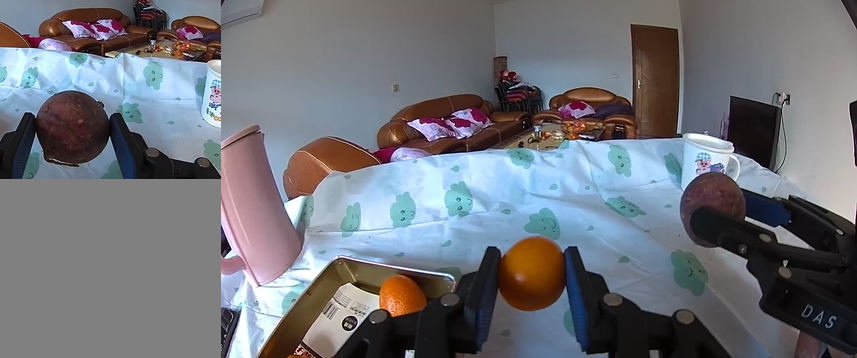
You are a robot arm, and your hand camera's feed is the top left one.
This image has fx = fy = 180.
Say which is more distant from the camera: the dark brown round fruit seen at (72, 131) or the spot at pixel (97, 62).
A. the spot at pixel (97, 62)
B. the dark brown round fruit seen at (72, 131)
A
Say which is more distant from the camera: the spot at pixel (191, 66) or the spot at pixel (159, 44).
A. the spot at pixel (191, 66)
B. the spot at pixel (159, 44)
B
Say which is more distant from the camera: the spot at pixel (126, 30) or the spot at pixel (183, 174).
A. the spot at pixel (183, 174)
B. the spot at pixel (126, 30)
B
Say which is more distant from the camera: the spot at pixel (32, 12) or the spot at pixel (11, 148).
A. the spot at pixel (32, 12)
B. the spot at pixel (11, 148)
A
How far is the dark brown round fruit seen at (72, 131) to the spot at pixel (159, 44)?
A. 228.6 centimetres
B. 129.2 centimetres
A
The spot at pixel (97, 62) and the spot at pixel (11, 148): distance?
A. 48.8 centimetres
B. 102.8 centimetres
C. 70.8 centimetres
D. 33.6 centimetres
D
